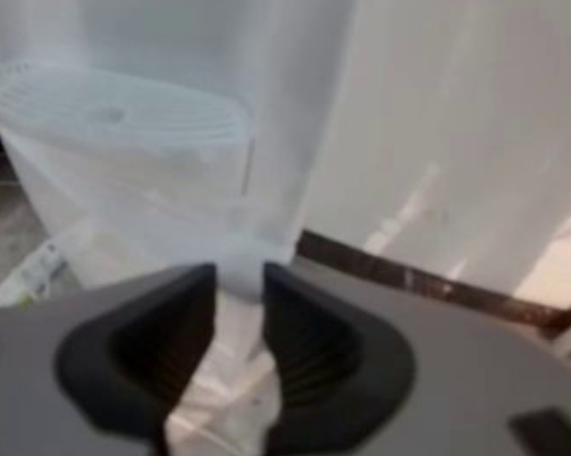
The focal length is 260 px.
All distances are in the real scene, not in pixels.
The spot at (25, 163) and the spot at (153, 2) sit about 217 millimetres from each other.
The distance of the spot at (464, 186) from the spot at (151, 13) is about 446 millimetres.
Of the spot at (21, 174) and the spot at (464, 186), the more distant from the viewpoint is the spot at (464, 186).
From the camera, the spot at (25, 163) is more distant than the spot at (151, 13) by 88 millimetres.
The range from the camera to the spot at (153, 2) is 79 millimetres.
In camera coordinates, the spot at (207, 91) has a depth of 108 millimetres.
The spot at (21, 174) and the spot at (207, 91) are 252 millimetres apart.
In this image, the depth of the spot at (327, 224) is roughly 516 millimetres.
